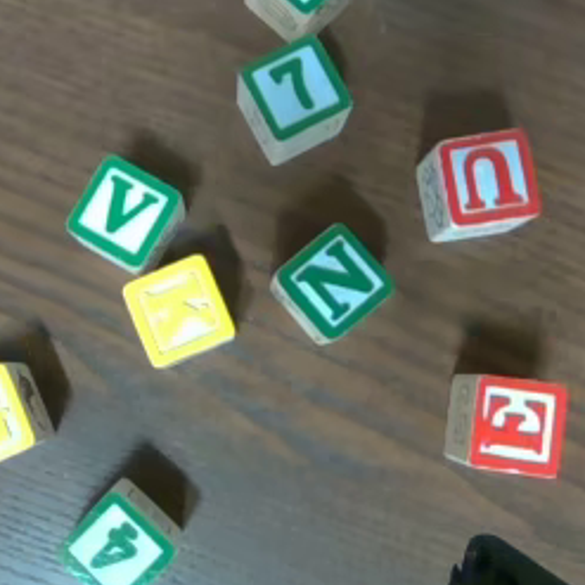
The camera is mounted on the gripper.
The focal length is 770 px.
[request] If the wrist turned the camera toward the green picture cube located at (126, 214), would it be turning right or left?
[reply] Left.
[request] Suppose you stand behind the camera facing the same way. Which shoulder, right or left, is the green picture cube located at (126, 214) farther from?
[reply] Right.
